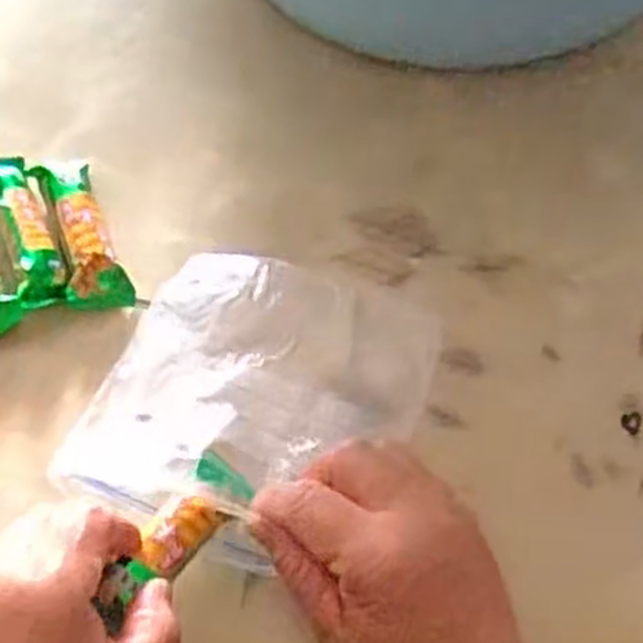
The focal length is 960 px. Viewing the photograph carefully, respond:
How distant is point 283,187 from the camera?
510mm

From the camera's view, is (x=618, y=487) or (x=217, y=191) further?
(x=217, y=191)

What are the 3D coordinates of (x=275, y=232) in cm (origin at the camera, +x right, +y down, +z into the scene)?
(-2.4, -4.4, 48.9)

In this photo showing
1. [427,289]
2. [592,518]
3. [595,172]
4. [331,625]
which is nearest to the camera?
[331,625]

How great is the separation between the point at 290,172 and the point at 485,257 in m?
0.11

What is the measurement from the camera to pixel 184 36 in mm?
551

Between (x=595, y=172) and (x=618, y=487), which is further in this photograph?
(x=595, y=172)

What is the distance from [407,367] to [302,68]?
0.20 metres

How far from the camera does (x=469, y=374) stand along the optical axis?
446 mm

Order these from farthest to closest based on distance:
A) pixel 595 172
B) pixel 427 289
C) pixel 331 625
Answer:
pixel 595 172, pixel 427 289, pixel 331 625

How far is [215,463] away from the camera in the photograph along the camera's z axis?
400mm

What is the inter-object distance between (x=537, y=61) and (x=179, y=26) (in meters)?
0.20

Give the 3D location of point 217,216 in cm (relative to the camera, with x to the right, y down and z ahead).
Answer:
(-5.4, -5.3, 49.5)

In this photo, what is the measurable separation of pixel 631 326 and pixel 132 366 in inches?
9.23

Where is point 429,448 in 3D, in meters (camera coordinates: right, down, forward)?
(0.047, 0.056, 0.423)

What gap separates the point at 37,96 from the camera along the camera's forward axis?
52.5 cm

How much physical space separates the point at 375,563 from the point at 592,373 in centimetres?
16.6

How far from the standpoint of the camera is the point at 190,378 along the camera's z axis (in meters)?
0.44

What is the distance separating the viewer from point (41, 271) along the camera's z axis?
0.44 m

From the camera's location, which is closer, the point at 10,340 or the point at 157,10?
the point at 10,340

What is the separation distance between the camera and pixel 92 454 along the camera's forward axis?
40.0 cm

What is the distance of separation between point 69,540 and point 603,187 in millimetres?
332

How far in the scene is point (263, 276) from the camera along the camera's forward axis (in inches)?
17.65
